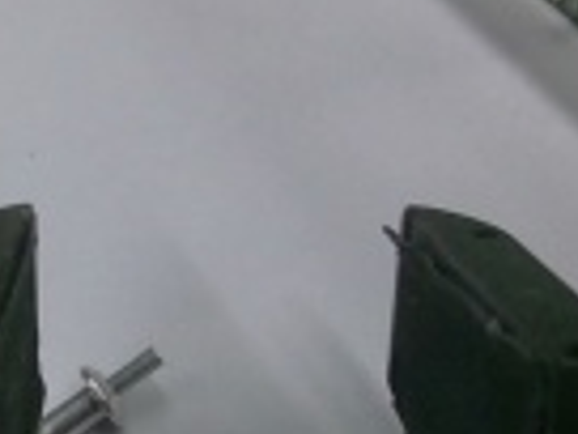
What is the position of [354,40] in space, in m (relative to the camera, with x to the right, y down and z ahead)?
(0.011, -0.030, 0.162)

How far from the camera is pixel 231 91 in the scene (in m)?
0.155

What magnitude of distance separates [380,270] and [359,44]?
0.046m

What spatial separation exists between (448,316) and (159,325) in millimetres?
56

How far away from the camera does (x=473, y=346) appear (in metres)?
0.078

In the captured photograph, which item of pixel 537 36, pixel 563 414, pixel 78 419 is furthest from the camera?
pixel 537 36

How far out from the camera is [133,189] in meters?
0.142

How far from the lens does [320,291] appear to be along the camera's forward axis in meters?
0.131

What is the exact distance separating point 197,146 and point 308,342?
0.039 m

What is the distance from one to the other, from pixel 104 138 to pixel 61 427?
0.170 feet

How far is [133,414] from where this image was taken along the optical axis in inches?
4.70

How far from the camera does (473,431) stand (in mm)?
79

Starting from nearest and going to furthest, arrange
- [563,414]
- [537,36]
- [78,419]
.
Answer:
[563,414] < [78,419] < [537,36]

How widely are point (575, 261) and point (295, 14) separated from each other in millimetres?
65

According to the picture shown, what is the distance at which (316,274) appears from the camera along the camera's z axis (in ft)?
0.437

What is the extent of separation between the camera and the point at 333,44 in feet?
0.529

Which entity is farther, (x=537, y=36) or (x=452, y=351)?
(x=537, y=36)

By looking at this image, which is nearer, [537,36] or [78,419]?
[78,419]

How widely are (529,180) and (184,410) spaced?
6.2cm

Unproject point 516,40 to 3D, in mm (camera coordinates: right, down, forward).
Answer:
(37, -29, 162)

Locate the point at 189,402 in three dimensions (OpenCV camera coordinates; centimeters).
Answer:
(-1.3, 2.4, 12.1)

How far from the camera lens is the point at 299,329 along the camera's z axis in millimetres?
128
